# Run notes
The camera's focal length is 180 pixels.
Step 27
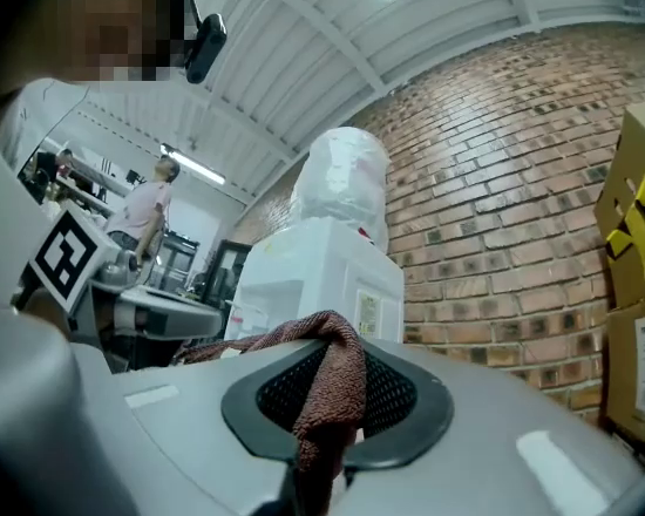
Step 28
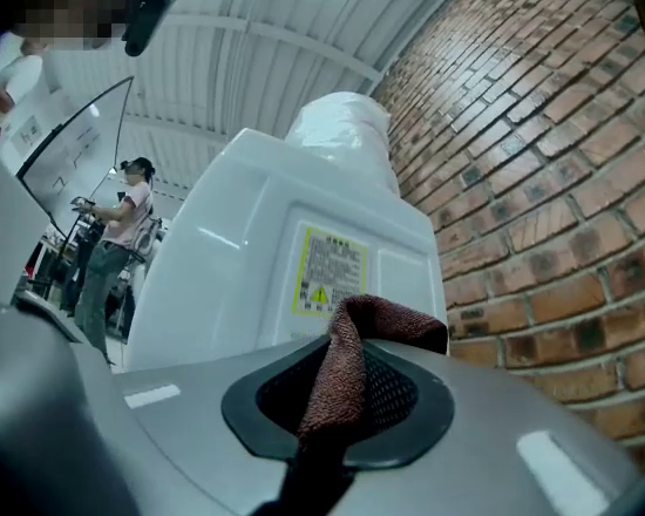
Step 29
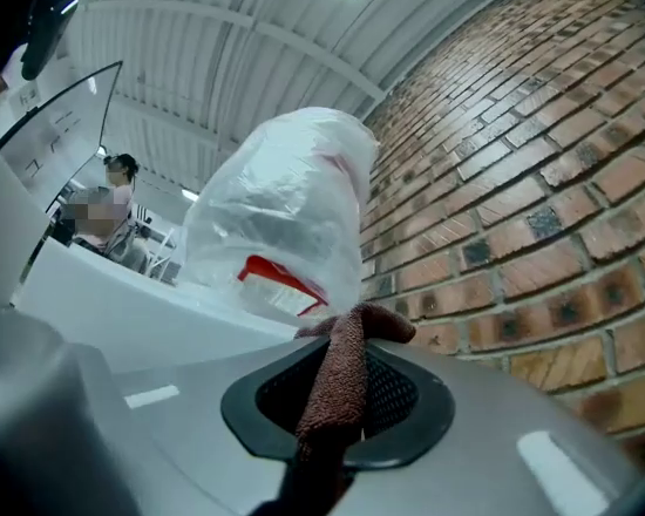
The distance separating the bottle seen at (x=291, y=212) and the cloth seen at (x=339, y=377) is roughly 135 mm.
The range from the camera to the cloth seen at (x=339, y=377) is 77 mm.
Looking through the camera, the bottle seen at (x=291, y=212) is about 161 mm away.
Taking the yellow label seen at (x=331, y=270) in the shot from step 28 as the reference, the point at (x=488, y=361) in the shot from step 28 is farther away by 57 mm.
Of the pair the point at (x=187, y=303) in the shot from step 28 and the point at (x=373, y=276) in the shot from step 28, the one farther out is the point at (x=373, y=276) in the shot from step 28.
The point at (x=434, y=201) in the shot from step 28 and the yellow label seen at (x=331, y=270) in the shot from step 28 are 411 mm apart.
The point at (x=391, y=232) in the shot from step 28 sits 182 mm from the camera.
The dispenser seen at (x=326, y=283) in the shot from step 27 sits 222 mm from the camera.
